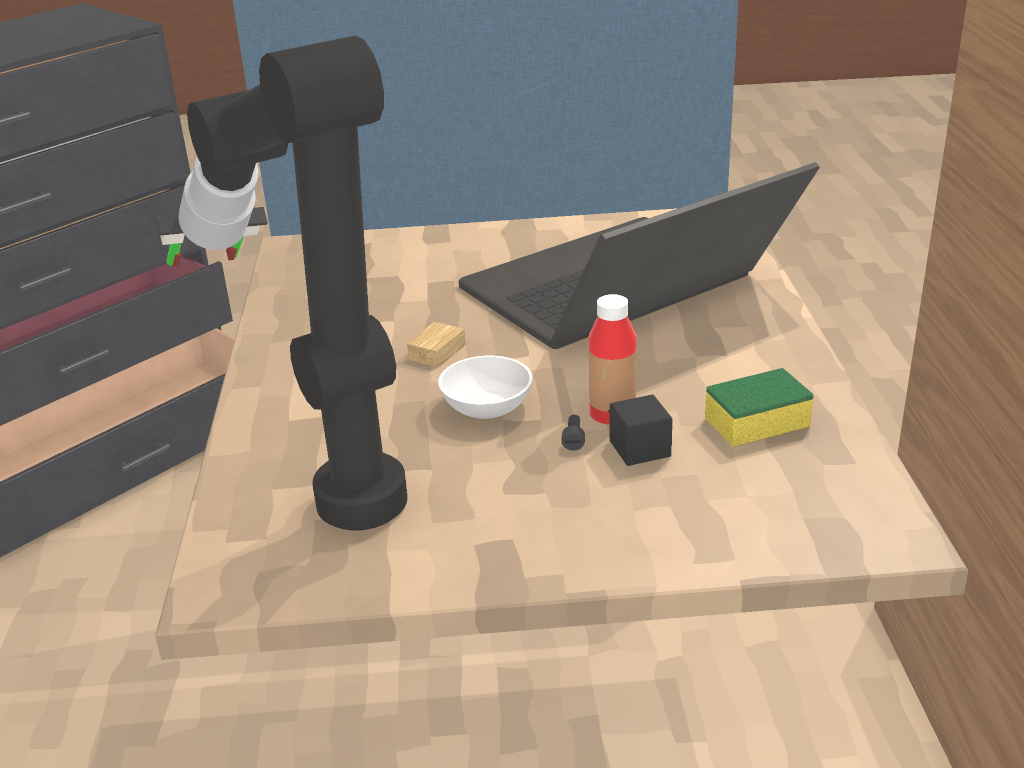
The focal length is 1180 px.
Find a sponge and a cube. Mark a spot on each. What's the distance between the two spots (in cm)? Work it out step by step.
Sponge: pixel (758, 406), depth ~ 112.9 cm
Cube: pixel (640, 430), depth ~ 110.3 cm
Difference in the image plane ~ 11.8 cm
Depth difference = 112.9 - 110.3 = 2.6 cm
Distance = sqrt(difference in the image plane**2 + depth difference**2) = sqrt(11.8**2 + 2.6**2) = 12.1 cm
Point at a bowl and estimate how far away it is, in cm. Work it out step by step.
Position in the image: (485, 385)
Opposite edges: (439, 387), (529, 387)
Size in pixels = 529 - 439 = 90 px
True size ~ 9.3 cm
Depth = focal length * true size / size in pixels = 1180 * 9.3 / 90 = 121.9 cm
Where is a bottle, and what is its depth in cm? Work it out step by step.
Position in the image: (611, 357)
Opposite edges: (613, 294), (613, 402)
Size in pixels = 402 - 294 = 108 px
True size ~ 10.8 cm
Depth = focal length * true size / size in pixels = 1180 * 10.8 / 108 = 118.0 cm
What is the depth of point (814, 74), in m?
4.591
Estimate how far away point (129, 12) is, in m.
4.380
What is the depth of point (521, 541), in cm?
103.2
